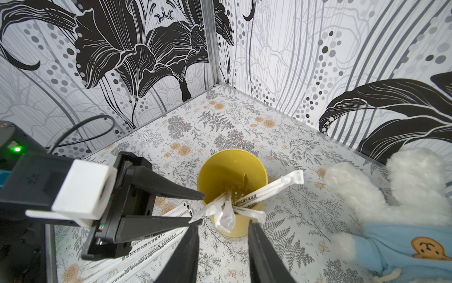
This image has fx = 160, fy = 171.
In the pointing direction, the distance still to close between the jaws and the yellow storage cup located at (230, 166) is 20 centimeters.
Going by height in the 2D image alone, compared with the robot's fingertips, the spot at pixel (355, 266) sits lower.
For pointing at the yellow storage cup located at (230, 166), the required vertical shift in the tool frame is down.
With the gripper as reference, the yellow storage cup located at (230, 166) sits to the right.
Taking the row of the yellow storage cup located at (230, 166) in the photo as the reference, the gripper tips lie below it.
